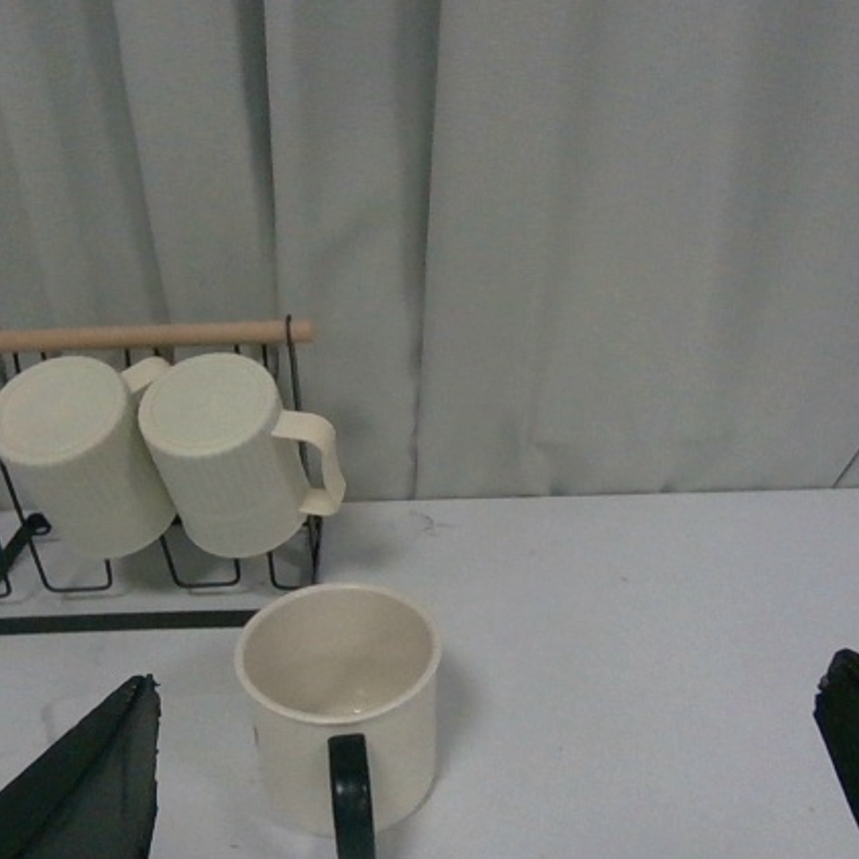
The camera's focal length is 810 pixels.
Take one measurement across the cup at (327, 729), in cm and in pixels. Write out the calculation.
Actual span ≈ 8.0 cm
Edges: (255, 729), (434, 729)
Apparent span = 434 - 255 = 179 px
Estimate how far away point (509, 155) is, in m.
0.473
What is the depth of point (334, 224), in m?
0.501
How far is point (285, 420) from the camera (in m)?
0.433
